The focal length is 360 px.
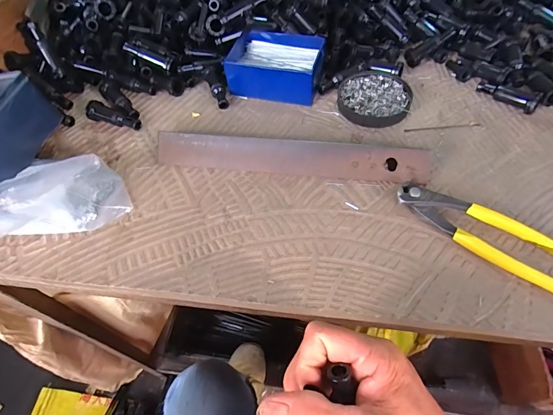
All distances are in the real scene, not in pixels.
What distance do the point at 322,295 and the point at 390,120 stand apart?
22.7 centimetres

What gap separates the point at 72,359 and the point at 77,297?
0.15 metres

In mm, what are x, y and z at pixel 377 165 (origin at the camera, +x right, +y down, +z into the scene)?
(103, -42, 364)

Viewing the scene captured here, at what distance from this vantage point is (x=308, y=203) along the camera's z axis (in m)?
0.36

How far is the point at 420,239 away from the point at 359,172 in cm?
8.9

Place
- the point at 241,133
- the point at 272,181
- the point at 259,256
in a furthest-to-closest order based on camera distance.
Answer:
the point at 241,133 → the point at 272,181 → the point at 259,256

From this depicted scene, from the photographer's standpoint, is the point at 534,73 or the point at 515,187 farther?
the point at 534,73

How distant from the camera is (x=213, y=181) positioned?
38.6 cm

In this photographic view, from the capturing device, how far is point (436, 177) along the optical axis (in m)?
0.37

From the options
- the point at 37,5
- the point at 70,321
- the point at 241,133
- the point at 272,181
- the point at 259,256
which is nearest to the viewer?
the point at 259,256

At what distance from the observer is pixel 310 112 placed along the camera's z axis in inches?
17.27

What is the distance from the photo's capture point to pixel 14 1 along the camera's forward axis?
484mm

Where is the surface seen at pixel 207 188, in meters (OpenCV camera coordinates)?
(-0.073, -0.020, 0.380)

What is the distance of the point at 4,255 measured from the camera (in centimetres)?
35.2

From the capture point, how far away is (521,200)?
0.34 m

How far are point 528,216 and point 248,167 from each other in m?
0.28

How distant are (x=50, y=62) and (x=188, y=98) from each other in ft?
0.60

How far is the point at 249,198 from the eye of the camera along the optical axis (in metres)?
0.37

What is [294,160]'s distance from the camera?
0.38 metres

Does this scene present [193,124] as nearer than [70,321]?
Yes

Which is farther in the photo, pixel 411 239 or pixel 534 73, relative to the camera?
pixel 534 73

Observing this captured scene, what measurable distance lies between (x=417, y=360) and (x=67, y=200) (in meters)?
0.97

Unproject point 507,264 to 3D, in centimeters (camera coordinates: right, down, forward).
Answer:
(19.6, 4.9, 30.4)
